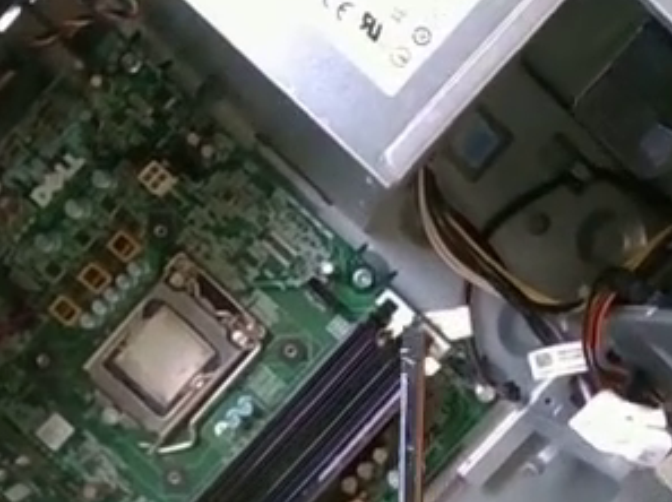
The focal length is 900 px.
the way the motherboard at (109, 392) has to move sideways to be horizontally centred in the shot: right.
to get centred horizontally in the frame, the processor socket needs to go right.
